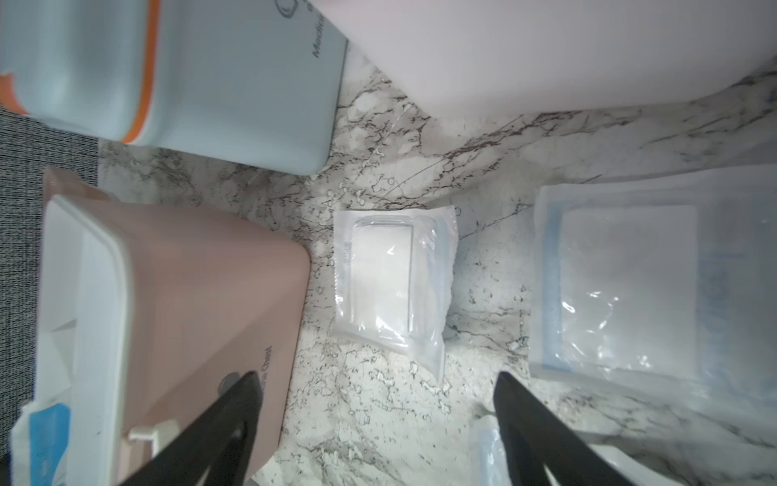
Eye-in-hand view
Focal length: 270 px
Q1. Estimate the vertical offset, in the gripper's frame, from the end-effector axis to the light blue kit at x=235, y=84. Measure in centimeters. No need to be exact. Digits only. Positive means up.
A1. 9

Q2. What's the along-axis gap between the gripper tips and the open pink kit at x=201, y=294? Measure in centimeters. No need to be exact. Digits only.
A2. 6

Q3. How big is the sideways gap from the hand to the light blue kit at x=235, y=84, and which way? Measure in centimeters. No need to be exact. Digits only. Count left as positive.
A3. 8

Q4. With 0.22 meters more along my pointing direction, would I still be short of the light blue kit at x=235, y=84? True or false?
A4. False.

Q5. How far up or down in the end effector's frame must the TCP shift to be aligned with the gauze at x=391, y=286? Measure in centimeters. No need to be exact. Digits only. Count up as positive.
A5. -3

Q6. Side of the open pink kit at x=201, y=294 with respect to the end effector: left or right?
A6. left

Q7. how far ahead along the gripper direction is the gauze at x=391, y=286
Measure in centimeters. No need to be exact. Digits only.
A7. 10

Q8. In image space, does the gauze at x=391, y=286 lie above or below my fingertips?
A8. Above.

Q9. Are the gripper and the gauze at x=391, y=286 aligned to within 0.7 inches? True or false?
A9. False.

